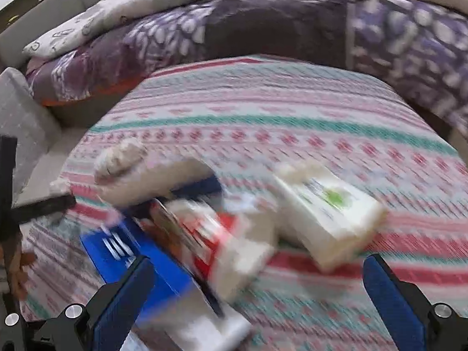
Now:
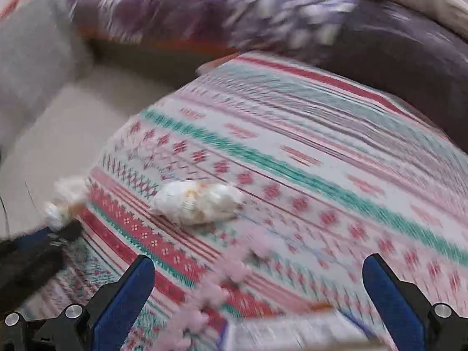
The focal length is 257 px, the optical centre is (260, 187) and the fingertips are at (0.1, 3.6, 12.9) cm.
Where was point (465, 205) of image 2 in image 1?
[323, 94]
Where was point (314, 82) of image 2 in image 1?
[196, 70]
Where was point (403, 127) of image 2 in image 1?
[260, 69]
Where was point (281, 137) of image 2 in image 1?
[168, 106]
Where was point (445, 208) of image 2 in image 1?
[298, 101]
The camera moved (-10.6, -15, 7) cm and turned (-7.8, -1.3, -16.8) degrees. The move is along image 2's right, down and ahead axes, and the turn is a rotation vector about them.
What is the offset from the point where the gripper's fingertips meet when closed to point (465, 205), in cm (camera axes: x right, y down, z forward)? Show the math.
Match in image 1: (323, 94)
Lens distortion: too large to triangulate
Estimated depth ≈ 21.7 cm
Right of the camera ≈ 22.8 cm
Down from the camera ≈ 2.0 cm
From the fingertips = (right, down, depth) - fingertips = (22.8, 2.0, 21.7) - (0.1, 3.6, 12.9) = (22.7, -1.6, 8.8) cm
If I closed now, would that point be between the fingertips? no
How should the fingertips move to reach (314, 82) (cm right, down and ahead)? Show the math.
Match in image 1: (196, 70)
Lens distortion: too large to triangulate
Estimated depth ≈ 31.9 cm
Right of the camera ≈ 7.2 cm
Down from the camera ≈ -14.0 cm
From the fingertips = (right, down, depth) - fingertips = (7.2, -14.0, 31.9) - (0.1, 3.6, 12.9) = (7.1, -17.6, 19.0) cm
If I closed now, would that point be between the fingertips? no
